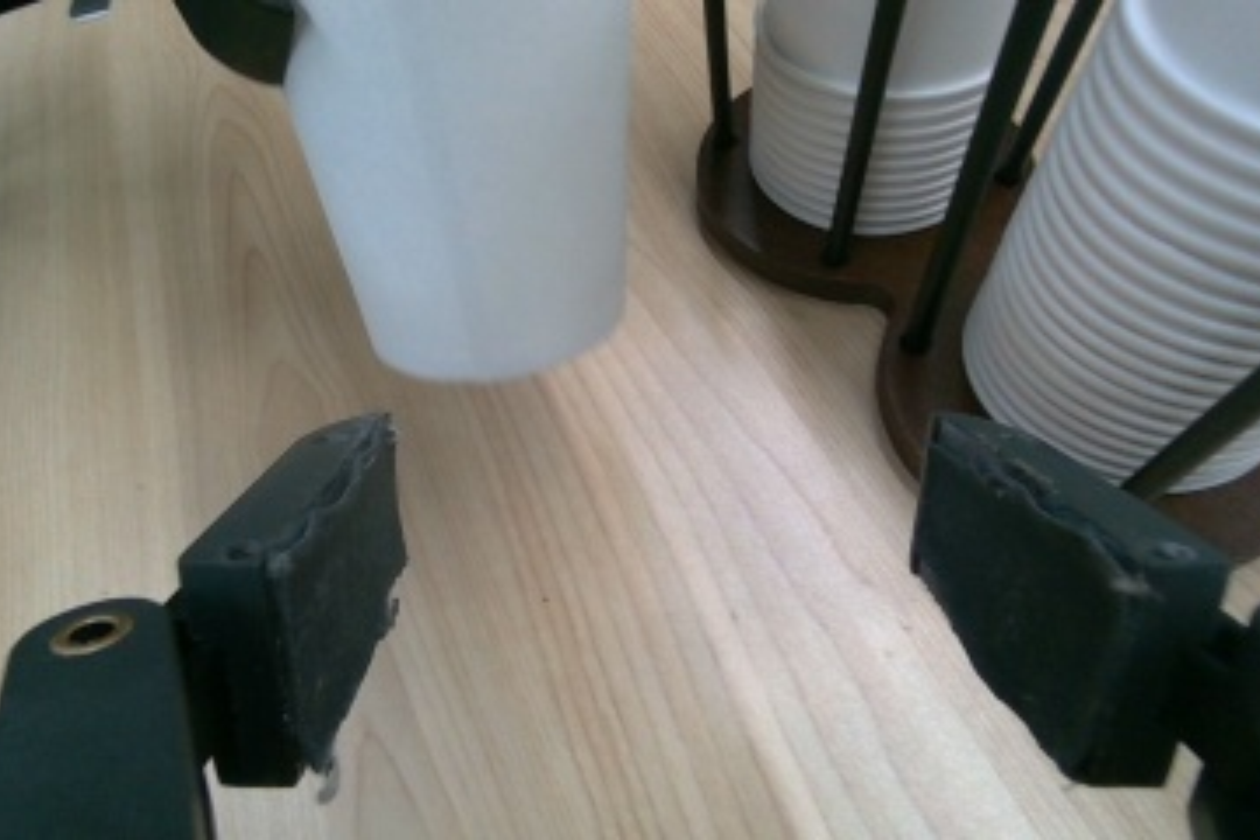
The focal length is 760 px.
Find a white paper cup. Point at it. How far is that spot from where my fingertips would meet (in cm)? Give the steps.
Where the fingertips would meet: at (656, 463), depth ≈ 11.2 cm
White paper cup: at (456, 96), depth ≈ 11.1 cm
Forward = object depth − fingertip depth = 11.1 − 11.2 = -0.1 cm
Right of the fingertips ≈ -2.9 cm
Down from the fingertips ≈ -5.4 cm
Total distance = √(forward² + right² + down²) = √((-0.1)² + (-2.9)² + (-5.4)²) = 6.1 cm
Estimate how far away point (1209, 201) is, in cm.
12.1
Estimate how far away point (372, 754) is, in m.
0.183
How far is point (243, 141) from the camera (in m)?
0.321
